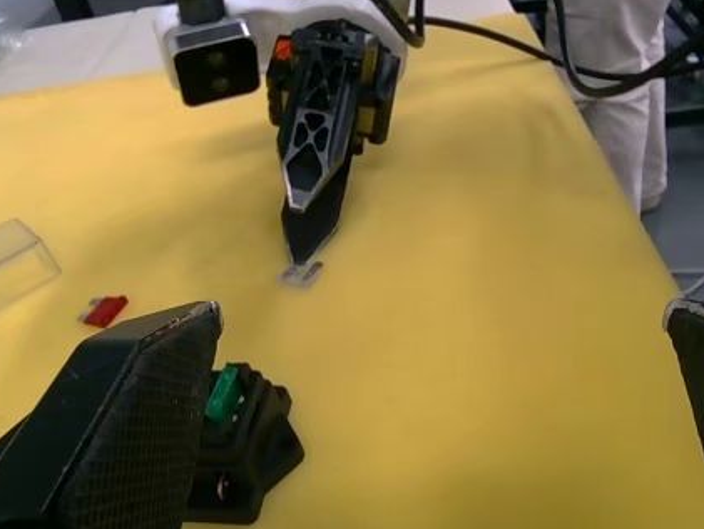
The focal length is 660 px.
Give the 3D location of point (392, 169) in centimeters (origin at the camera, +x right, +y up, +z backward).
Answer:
(2.2, 5.2, -36.0)

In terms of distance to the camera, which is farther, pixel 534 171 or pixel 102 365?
pixel 534 171

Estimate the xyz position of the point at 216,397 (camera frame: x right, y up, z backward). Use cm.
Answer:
(-4.2, -4.1, -20.7)

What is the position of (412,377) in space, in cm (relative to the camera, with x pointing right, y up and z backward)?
(2.2, -4.1, -24.3)

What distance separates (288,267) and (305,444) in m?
0.102

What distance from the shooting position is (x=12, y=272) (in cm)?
33.9

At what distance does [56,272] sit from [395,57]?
0.672 ft

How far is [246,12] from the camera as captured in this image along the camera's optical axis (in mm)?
325

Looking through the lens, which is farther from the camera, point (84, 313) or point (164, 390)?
point (84, 313)

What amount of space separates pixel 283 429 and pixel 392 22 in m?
0.204

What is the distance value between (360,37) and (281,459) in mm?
200

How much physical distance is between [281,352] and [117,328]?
185 mm

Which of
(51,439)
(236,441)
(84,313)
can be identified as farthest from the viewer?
(84,313)

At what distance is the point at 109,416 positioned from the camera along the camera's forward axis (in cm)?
6.6

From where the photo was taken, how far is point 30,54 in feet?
2.308

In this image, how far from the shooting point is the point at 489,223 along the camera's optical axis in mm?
307

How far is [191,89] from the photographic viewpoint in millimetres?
331

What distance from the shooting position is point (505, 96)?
1.338ft

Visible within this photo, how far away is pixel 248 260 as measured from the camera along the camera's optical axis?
32.1 cm

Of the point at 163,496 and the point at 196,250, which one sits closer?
the point at 163,496

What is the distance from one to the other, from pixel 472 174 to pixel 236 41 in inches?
5.29

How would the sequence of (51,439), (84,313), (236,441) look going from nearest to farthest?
(51,439)
(236,441)
(84,313)

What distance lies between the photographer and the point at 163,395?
78 mm
